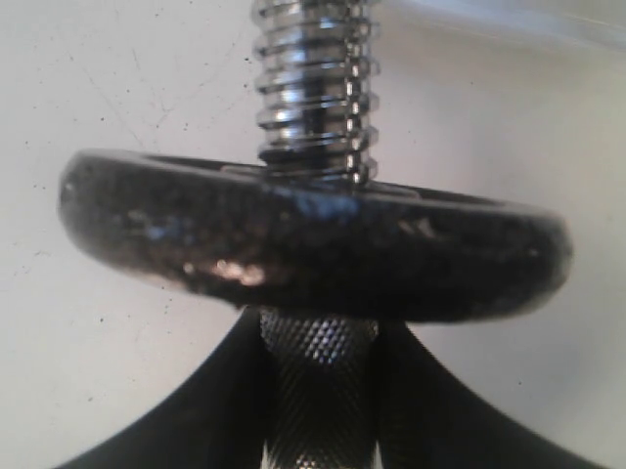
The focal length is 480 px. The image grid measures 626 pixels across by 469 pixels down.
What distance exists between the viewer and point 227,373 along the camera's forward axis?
84mm

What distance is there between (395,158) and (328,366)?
10.0cm

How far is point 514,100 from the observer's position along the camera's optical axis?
180 mm

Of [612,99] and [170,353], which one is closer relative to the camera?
[170,353]

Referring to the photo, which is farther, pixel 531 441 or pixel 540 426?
pixel 540 426

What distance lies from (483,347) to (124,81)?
0.154 meters

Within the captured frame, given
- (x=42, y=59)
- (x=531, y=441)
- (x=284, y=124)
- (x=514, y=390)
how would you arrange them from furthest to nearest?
(x=514, y=390), (x=42, y=59), (x=284, y=124), (x=531, y=441)

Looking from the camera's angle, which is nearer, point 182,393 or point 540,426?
point 182,393

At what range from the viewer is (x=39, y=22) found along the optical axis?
0.151 m

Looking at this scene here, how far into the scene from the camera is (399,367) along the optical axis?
0.086 meters

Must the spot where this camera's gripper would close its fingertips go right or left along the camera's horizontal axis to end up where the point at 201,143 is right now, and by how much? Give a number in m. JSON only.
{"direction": "left", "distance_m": 0.037}

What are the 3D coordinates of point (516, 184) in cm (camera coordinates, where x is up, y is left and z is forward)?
(1.1, -7.6, 18.0)

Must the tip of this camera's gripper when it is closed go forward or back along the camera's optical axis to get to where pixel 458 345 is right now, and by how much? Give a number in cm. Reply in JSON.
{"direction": "forward", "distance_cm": 5.7}

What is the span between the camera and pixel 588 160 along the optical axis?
0.604 feet

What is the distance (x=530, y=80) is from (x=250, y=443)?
6.36 inches

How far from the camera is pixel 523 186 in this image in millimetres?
180

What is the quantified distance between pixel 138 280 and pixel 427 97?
0.118 metres

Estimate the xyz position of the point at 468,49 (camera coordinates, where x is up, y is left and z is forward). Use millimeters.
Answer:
(60, -57, 177)

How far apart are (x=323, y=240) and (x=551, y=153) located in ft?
0.487

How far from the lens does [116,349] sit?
0.155 meters

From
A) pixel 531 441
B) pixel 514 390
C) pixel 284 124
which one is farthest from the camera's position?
pixel 514 390

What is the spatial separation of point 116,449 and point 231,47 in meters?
0.129

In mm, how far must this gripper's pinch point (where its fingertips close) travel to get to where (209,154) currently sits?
73

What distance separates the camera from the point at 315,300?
0.067 m

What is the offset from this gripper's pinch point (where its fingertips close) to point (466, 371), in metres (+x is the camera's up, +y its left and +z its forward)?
(-0.026, -0.055, 0.057)

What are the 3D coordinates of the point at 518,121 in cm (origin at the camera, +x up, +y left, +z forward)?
(3.4, -7.7, 18.0)

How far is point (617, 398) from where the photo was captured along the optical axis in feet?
0.605
